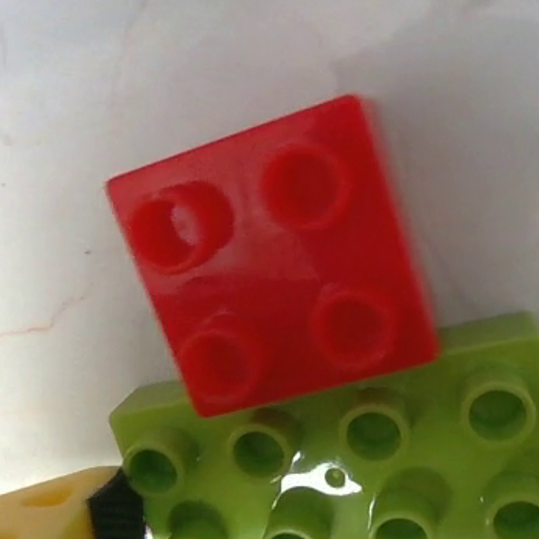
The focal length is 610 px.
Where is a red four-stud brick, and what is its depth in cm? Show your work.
Location: (271, 252)
Edges: (231, 136), (319, 388)
Apparent size = √((319 - 231)² + (388 - 136)²) = 267 px
Real size ≈ 3.1 cm
Depth = focal length × real size / apparent size = 610 × 3.1 / 267 = 7.1 cm
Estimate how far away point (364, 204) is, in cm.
6.7
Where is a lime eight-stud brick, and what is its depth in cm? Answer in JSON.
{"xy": [348, 477], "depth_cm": 8.9}
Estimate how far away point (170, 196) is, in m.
0.068
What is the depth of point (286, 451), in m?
0.085
